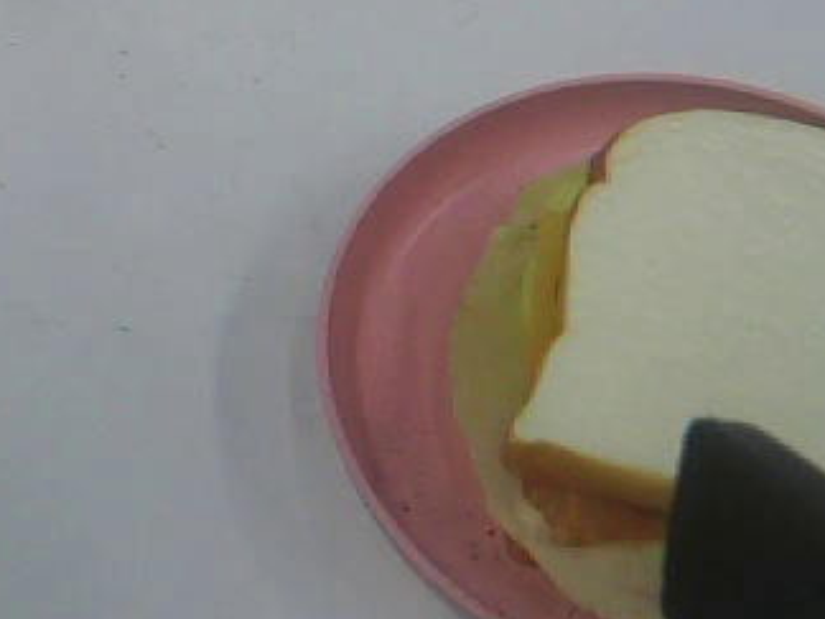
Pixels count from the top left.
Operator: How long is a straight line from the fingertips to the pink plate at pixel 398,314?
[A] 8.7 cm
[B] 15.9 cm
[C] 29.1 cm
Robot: [C] 29.1 cm
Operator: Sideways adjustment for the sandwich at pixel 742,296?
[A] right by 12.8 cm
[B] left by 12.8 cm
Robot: [A] right by 12.8 cm
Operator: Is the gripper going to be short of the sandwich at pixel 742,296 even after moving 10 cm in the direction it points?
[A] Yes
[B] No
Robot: [A] Yes
